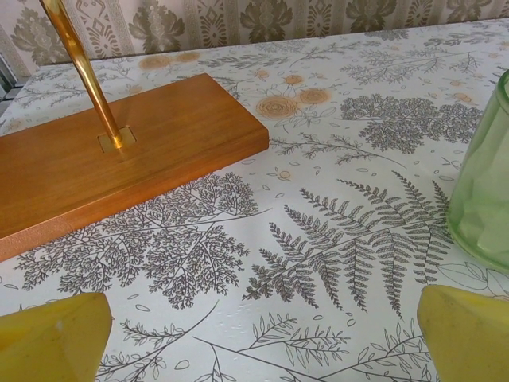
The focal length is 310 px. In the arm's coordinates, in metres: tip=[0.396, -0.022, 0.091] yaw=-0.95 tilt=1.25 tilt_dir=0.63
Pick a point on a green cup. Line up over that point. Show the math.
Green cup: pixel (478, 214)
Where the gripper would land: (269, 375)
Error right in the image ~ 0.113 m
Error up in the image ~ 0.064 m
Image right, in the arm's axes = (cos(yaw), sin(yaw)) = (cos(-0.95), sin(-0.95)) = (0.582, -0.813)
Image up, in the arm's axes = (-sin(yaw), cos(yaw)) = (0.813, 0.582)
Move = error right * image right + error up * image up = 0.113 * (0.582, -0.813) + 0.064 * (0.813, 0.582) = (0.118, -0.055) m
Target = tip + move = (0.396, -0.022) + (0.118, -0.055) = (0.514, -0.077) m
Distance to move = sqrt(0.118**2 + (-0.055)**2) = 0.130 m
Lined up to begin with (within 0.02 m)? 0.130 >= 0.02, so no
